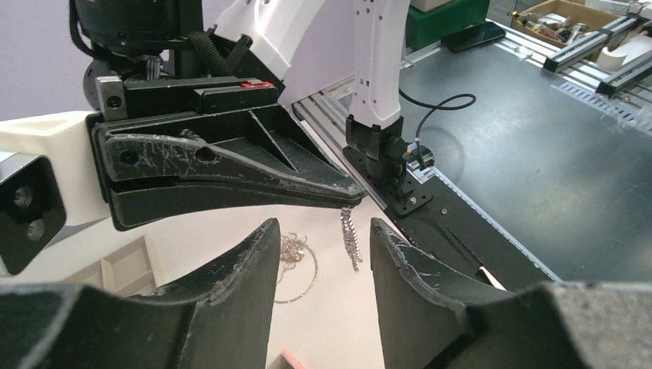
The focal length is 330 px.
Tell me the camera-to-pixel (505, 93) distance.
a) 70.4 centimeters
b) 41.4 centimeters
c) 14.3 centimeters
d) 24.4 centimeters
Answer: a
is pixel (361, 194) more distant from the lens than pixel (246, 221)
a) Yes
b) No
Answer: b
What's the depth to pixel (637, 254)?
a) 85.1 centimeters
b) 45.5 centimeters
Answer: b
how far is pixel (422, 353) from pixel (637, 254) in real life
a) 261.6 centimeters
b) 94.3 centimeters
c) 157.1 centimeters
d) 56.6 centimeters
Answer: d
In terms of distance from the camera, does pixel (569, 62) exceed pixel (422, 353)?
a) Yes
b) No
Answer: a
